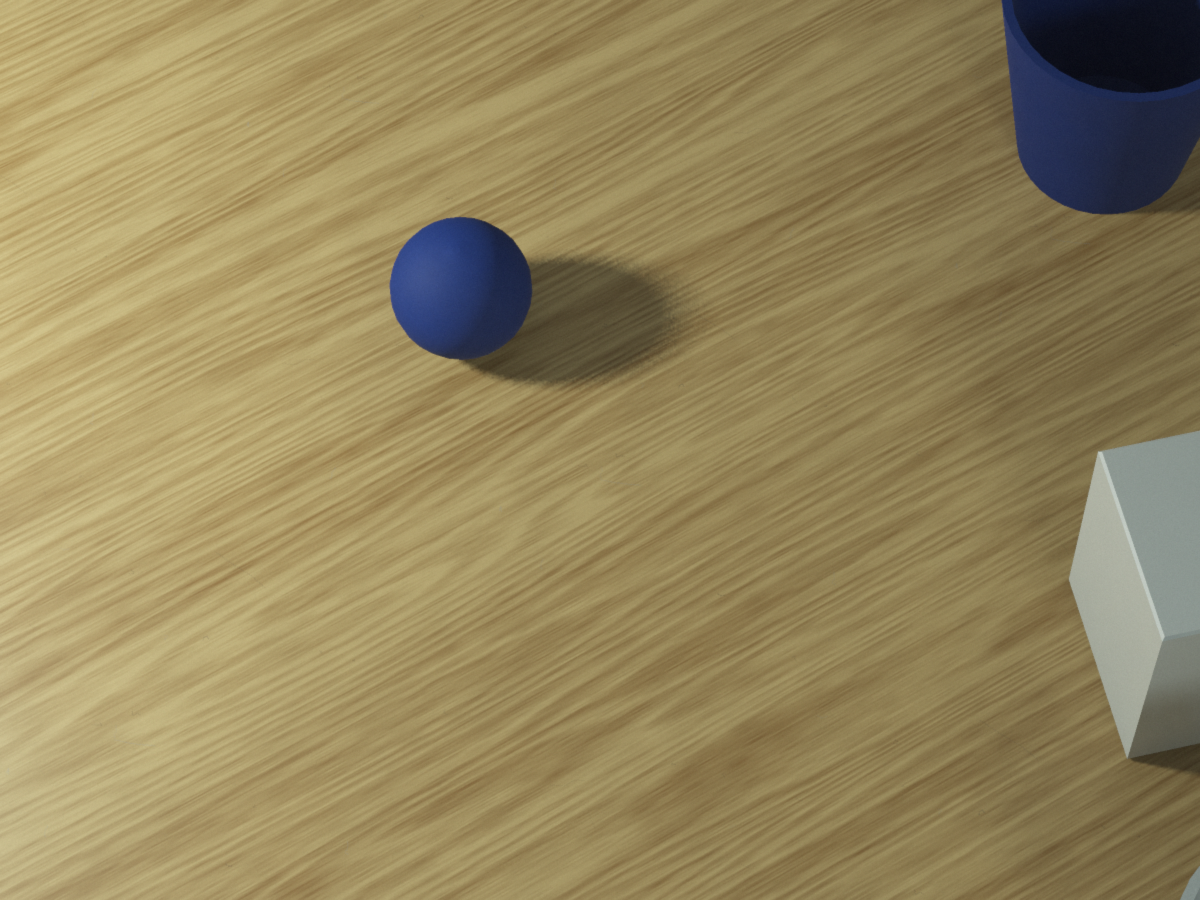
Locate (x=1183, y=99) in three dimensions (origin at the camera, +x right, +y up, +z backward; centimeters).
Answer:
(16.8, 10.1, -92.0)

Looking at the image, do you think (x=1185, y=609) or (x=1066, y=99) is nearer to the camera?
(x=1185, y=609)

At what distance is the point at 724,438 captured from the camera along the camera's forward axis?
954mm

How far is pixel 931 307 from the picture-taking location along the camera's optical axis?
0.974 meters

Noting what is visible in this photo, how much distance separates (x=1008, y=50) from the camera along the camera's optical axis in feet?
3.106

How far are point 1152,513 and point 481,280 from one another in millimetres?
213

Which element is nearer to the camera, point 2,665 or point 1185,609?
point 1185,609

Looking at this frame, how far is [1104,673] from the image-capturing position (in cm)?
90.7

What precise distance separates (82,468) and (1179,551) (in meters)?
0.329

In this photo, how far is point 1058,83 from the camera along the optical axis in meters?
0.922

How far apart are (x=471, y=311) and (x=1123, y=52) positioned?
8.95 inches

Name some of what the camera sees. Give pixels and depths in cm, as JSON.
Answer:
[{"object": "ball", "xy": [460, 288], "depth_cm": 93.5}]

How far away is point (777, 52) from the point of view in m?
1.022

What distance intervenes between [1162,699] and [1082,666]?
50 mm

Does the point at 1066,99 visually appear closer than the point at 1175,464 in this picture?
No

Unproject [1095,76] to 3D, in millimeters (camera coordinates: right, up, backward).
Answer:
(157, 118, -1009)

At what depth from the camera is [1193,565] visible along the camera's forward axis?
0.842 metres

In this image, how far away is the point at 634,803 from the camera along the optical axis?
89.8cm
